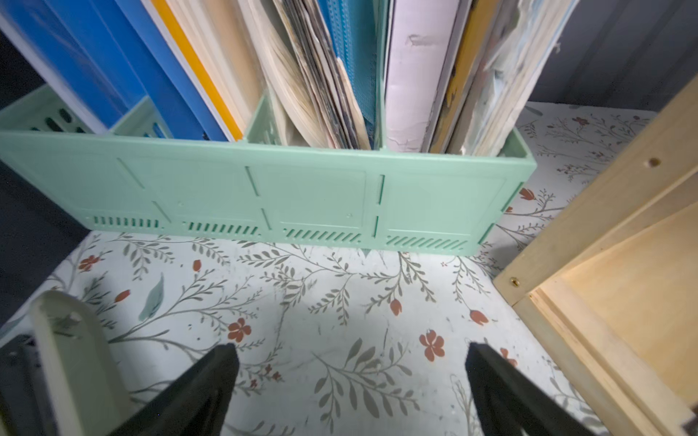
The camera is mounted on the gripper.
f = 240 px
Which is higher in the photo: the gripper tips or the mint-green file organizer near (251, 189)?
the mint-green file organizer near (251, 189)
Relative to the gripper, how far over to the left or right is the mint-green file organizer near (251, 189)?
left 6.4 centimeters
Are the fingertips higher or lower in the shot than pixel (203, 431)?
higher
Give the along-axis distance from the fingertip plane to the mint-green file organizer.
8.8 centimeters
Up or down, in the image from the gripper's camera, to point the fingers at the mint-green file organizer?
up
